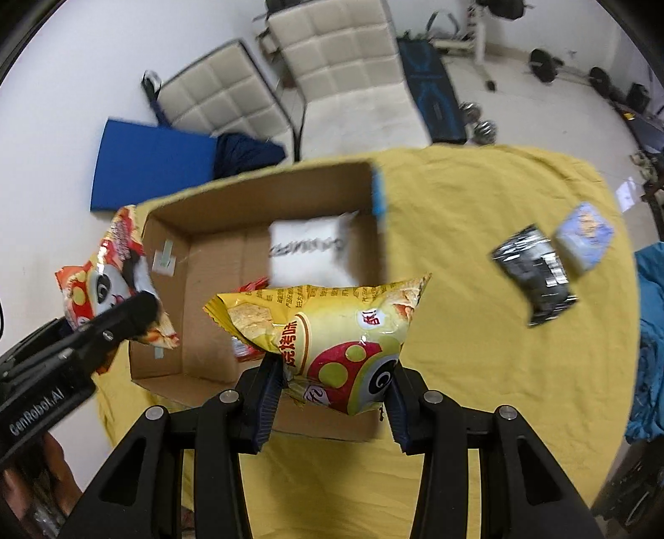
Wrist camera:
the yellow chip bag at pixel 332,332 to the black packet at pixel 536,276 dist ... 30 cm
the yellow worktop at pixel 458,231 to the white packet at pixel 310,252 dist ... 19 cm
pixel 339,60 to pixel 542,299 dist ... 93 cm
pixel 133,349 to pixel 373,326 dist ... 36 cm
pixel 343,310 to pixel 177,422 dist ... 7 cm
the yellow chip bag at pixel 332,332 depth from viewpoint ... 9 cm
